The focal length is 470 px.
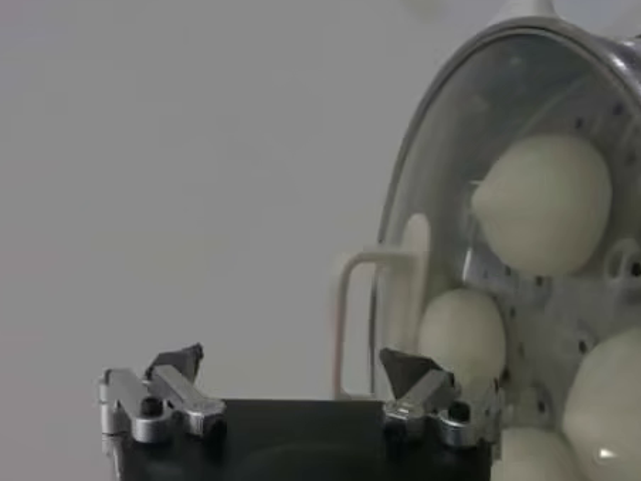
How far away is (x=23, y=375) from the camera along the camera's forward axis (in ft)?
1.554

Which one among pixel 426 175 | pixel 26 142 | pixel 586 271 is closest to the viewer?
pixel 586 271

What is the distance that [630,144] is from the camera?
0.253 m

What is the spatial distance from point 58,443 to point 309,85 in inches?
18.95

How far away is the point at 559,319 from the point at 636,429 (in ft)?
0.412

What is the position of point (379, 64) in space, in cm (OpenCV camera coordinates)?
(6.4, -19.6, 53.0)

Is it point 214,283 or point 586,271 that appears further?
point 214,283

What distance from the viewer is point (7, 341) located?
0.469 meters

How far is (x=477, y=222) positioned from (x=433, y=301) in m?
0.066

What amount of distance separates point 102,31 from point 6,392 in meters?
0.403

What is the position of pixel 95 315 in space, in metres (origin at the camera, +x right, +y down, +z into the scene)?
(-0.245, 0.082, 0.485)

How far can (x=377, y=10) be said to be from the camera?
0.529 metres

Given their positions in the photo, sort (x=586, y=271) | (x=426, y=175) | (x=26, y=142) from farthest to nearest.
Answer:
1. (x=26, y=142)
2. (x=426, y=175)
3. (x=586, y=271)

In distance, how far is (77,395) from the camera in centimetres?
48.5

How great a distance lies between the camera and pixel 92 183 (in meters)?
0.480

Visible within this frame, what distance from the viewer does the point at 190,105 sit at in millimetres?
495

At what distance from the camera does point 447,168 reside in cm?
32.4

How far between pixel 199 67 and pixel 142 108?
7.6 centimetres

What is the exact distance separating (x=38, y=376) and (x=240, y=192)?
298mm

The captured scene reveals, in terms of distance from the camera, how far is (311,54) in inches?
20.35

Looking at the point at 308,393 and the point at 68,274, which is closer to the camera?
the point at 68,274

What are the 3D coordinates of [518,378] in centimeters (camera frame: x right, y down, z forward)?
(12.8, 9.0, 31.7)
